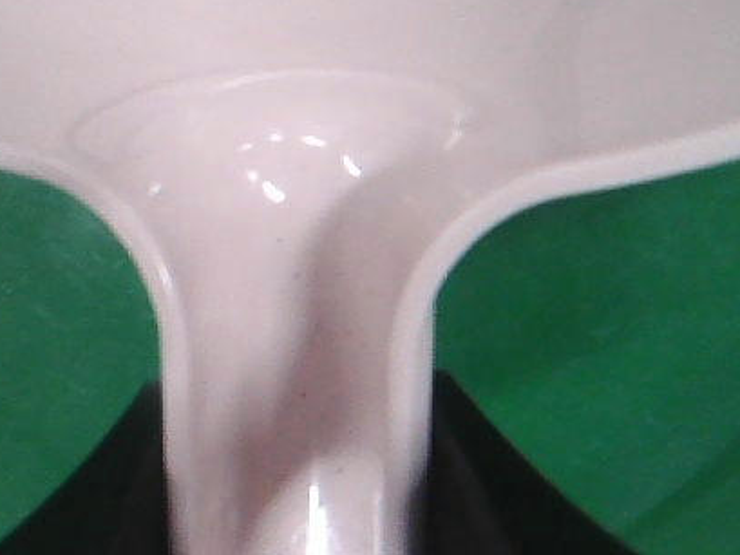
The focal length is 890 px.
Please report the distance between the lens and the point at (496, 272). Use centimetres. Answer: That's 18.7 centimeters.
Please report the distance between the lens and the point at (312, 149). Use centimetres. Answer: That's 11.2 centimeters.
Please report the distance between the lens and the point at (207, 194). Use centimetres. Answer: That's 10.8 centimeters.
